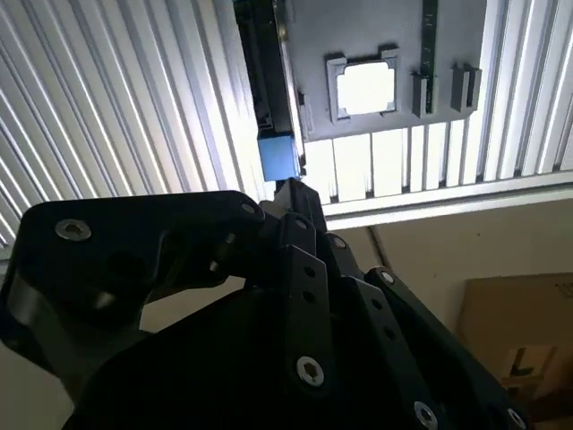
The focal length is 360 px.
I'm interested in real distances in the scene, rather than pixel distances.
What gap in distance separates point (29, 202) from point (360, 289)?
0.438 m

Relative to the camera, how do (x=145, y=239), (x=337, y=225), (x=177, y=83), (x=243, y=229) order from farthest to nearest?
(x=337, y=225), (x=177, y=83), (x=243, y=229), (x=145, y=239)

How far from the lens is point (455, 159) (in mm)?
369

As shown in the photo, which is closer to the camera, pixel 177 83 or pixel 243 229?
pixel 243 229

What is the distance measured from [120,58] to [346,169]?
0.794ft

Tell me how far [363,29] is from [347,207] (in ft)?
0.592

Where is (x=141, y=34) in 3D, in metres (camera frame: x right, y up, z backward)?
(-0.126, 0.158, -0.307)

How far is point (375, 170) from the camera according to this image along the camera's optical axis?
1.232 ft

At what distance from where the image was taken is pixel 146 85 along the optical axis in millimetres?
330

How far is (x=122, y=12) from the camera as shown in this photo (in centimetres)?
29.9

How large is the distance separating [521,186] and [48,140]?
508mm

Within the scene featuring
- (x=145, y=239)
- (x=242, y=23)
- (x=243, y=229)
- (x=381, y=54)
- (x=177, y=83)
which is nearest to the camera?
(x=145, y=239)

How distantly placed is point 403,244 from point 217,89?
111.8 cm

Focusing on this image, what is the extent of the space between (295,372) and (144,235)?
45 millimetres

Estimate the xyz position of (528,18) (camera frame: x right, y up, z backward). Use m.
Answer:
(0.209, 0.169, -0.302)

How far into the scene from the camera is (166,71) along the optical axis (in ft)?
1.065

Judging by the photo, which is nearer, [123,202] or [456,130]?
[123,202]

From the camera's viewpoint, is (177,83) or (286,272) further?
(177,83)

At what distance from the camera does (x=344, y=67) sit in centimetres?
30.5

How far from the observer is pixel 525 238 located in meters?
1.282

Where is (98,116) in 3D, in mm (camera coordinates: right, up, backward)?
(-186, 97, -349)

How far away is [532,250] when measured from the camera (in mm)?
1319

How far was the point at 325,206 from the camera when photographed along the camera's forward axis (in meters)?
0.397
